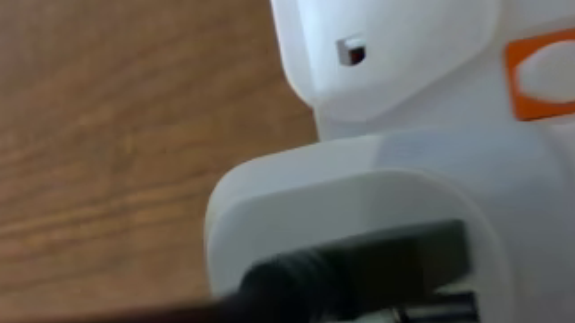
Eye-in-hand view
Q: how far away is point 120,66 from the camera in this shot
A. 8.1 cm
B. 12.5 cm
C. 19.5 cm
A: C
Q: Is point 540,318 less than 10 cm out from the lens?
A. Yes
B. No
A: A
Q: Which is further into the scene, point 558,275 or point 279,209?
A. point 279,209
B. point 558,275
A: A
